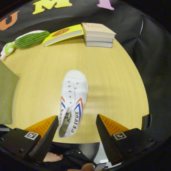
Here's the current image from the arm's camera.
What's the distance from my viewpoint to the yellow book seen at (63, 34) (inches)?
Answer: Looks like 13 in.
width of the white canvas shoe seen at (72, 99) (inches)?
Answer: About 3 in across.
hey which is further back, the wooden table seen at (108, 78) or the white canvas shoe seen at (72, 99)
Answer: It's the wooden table.
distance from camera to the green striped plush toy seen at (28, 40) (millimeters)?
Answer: It's about 345 mm away.
